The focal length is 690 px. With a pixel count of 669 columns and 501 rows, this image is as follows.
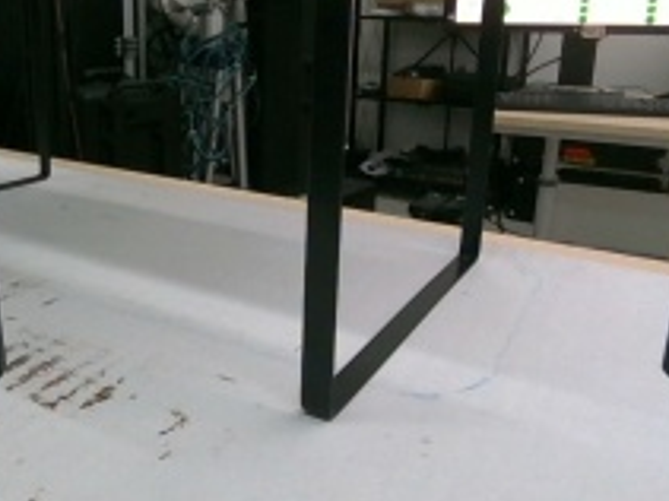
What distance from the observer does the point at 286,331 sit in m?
0.31

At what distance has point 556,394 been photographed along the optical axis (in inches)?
10.70

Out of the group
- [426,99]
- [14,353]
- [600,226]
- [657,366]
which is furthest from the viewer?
[426,99]

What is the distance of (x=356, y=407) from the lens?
0.25 m

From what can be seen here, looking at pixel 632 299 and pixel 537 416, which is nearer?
pixel 537 416

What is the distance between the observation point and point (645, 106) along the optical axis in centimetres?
132.4

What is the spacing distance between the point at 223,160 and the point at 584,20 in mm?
1131

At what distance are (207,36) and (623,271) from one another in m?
1.88

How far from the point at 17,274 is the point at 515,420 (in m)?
0.25

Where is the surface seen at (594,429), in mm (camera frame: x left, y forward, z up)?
(-89, 252, -61)

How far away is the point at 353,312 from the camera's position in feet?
1.10

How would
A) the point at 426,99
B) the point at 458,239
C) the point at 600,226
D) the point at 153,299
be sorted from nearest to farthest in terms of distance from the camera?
the point at 153,299, the point at 458,239, the point at 600,226, the point at 426,99

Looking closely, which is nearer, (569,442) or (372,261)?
(569,442)

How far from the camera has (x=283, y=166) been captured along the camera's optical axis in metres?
1.99

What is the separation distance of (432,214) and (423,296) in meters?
1.35

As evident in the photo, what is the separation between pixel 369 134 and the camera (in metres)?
2.98

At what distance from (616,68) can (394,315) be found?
2.65 metres

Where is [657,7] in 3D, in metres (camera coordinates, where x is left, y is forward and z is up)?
(-0.658, 1.440, 0.499)

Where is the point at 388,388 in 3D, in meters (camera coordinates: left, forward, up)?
(-0.020, 0.268, -0.052)

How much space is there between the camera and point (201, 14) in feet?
6.68

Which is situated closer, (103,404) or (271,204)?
(103,404)

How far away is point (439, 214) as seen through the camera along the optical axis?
5.524 ft

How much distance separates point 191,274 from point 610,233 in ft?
4.76
